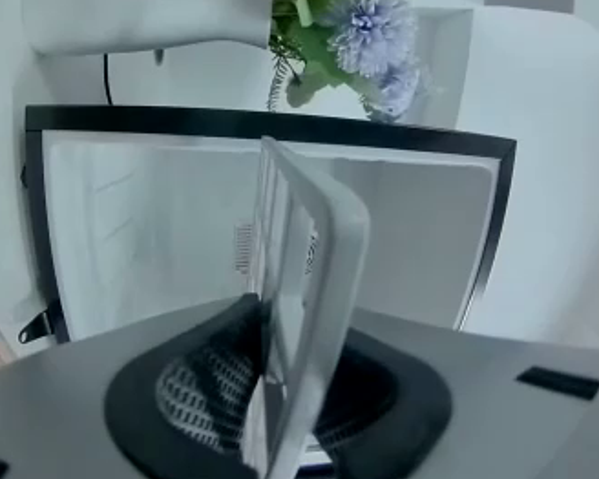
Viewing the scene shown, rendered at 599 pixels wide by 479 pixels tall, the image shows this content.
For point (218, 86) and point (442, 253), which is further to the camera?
point (218, 86)

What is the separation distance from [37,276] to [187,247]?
0.757 feet

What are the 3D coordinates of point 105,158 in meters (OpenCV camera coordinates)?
(-0.220, -0.082, 0.255)

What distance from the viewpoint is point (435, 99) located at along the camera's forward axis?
64.9 cm

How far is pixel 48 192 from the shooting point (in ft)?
0.58

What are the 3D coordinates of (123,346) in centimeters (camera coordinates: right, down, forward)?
(-5.0, 3.4, 7.2)

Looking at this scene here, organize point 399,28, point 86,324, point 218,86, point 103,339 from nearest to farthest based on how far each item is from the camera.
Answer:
point 103,339
point 399,28
point 86,324
point 218,86

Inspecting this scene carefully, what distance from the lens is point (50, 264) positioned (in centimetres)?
20.3

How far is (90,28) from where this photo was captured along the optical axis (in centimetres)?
14.7

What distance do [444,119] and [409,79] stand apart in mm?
586

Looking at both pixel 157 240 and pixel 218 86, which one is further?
pixel 218 86

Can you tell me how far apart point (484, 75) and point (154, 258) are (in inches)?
32.44

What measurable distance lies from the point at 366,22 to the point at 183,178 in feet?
1.11

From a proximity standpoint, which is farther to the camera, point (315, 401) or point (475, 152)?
point (475, 152)

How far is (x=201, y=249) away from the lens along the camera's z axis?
17.34 inches

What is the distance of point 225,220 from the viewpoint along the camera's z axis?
0.43m

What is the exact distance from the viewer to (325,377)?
0.245ft

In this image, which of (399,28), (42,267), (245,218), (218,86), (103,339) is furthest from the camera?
(218,86)

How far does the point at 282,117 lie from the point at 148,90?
467mm

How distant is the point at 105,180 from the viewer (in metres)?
0.26

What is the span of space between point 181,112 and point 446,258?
310 mm

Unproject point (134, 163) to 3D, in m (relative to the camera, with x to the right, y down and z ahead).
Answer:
(-0.230, -0.097, 0.331)

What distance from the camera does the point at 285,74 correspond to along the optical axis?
0.27 metres
